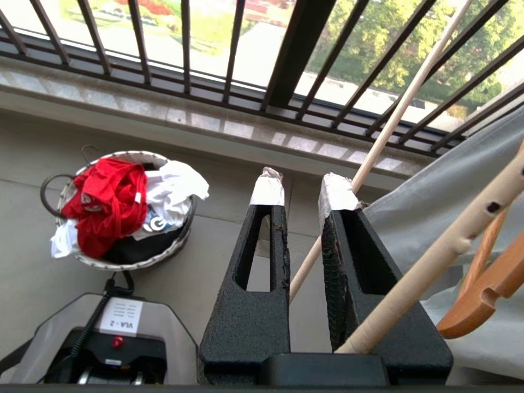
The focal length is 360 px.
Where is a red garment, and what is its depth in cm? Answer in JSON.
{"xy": [106, 209], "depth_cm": 90.6}
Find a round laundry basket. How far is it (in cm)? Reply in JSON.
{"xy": [145, 157], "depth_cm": 107.1}
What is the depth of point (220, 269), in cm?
133.0
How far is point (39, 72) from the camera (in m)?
1.12
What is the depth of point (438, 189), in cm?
67.2
